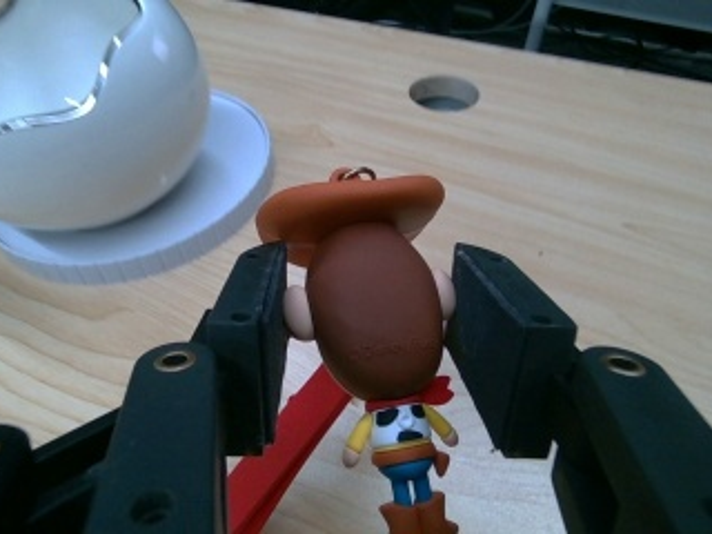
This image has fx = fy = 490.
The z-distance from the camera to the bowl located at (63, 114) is 17 cm.
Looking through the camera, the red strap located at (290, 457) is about 16 cm away.
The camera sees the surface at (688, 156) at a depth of 30 cm.
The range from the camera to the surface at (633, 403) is 6 cm.
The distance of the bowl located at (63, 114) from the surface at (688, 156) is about 33 cm.
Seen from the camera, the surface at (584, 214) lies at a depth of 27 cm.
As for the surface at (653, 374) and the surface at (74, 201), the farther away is the surface at (74, 201).
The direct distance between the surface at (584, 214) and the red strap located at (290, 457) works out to 20 cm.
